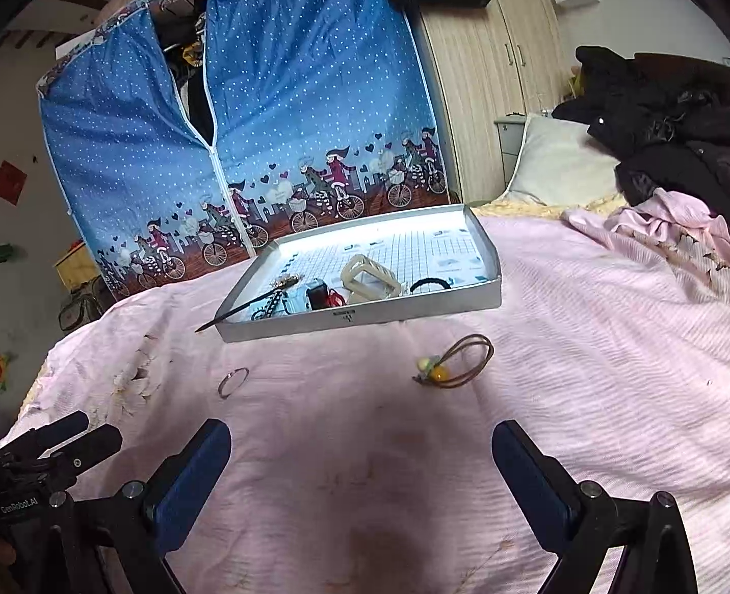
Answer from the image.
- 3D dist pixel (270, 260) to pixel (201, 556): 18.9 inches.
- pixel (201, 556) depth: 5.3 inches.
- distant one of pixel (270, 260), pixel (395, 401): Pixel (270, 260).
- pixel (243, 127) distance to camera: 35.9 inches.
